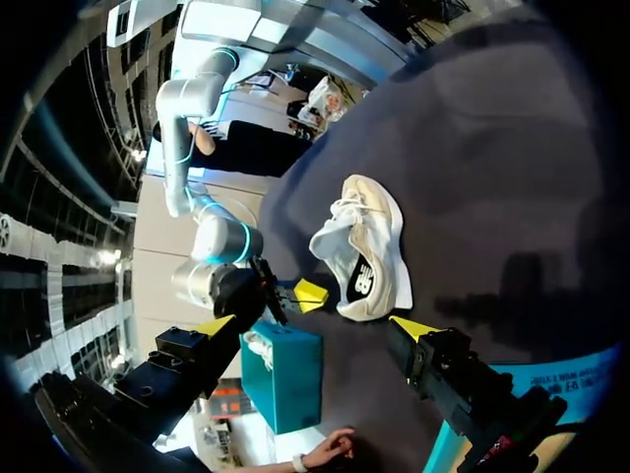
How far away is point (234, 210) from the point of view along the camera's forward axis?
2215 millimetres

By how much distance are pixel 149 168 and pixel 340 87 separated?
7.433ft

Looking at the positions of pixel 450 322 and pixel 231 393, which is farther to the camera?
pixel 231 393

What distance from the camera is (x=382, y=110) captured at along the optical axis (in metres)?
0.42

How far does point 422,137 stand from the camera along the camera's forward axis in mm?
320

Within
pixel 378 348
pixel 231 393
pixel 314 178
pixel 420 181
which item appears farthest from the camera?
pixel 231 393

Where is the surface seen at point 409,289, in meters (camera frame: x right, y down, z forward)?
(0.157, 0.078, 0.311)

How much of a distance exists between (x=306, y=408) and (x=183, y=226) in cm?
212.7

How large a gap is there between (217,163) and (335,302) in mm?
1172

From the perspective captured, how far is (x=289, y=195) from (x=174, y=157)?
46.7 centimetres

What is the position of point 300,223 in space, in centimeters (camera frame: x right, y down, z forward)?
(-4.3, -6.2, 70.5)

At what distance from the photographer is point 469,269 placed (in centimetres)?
23.4

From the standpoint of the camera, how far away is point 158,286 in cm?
179.7

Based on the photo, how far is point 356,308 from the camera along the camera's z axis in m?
0.28

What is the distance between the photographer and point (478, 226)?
227 millimetres

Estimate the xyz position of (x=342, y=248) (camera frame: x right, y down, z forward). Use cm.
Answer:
(4.8, 1.2, 34.4)

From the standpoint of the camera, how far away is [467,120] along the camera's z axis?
234mm

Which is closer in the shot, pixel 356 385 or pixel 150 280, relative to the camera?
pixel 356 385

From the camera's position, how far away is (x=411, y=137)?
34.2 centimetres

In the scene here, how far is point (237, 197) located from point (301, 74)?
1743 millimetres

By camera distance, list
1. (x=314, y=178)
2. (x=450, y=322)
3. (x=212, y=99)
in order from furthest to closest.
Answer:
1. (x=314, y=178)
2. (x=212, y=99)
3. (x=450, y=322)

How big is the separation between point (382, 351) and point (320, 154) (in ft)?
1.96

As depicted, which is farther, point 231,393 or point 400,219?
point 231,393
